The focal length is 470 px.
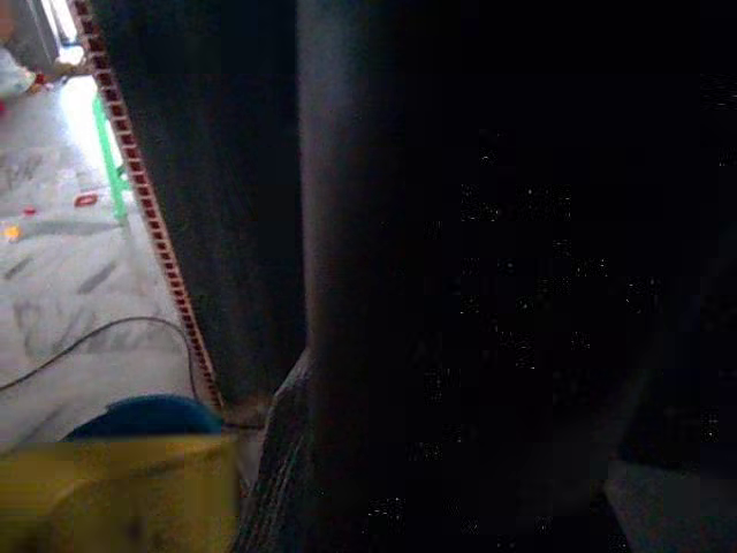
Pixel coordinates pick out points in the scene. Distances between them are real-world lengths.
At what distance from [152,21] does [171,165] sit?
0.593 ft

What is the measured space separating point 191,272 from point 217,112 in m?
0.280

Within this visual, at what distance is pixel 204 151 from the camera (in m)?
0.631

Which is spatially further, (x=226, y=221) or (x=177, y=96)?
(x=226, y=221)

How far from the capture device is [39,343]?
3.680 ft

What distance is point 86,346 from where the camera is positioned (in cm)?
111.0

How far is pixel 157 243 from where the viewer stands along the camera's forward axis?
28.36 inches

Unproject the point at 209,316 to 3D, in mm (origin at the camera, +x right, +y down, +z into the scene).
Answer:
(-284, 80, 823)

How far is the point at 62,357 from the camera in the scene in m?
1.087

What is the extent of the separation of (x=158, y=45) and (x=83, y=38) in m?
0.081

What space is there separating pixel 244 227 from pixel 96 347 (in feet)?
2.163

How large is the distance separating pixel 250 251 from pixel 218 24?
0.328 meters

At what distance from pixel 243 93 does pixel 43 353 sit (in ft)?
2.981

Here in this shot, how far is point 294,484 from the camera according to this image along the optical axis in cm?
7.0

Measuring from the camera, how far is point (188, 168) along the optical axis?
0.652 meters

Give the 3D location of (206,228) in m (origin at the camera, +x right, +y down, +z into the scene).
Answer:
(-0.252, -0.065, 0.719)

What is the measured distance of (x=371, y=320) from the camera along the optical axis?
2.46 inches

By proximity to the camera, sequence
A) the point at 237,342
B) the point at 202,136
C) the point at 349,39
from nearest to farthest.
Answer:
the point at 349,39 < the point at 202,136 < the point at 237,342

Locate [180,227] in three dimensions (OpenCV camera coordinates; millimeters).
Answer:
(-287, -66, 706)

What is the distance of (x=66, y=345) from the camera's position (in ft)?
3.660

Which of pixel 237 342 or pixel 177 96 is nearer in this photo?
pixel 177 96

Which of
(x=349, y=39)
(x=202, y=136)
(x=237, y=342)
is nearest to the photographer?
(x=349, y=39)

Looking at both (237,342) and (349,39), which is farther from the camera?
(237,342)
